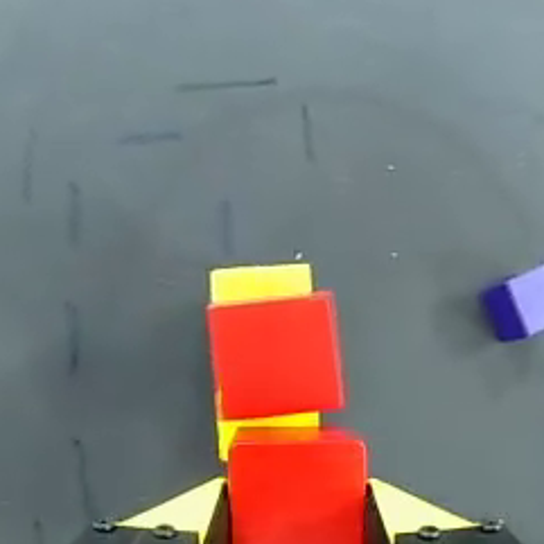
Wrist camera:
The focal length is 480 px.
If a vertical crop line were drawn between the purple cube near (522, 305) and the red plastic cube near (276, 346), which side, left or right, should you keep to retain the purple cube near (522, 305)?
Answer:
right
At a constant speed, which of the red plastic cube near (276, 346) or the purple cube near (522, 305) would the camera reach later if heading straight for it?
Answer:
the purple cube
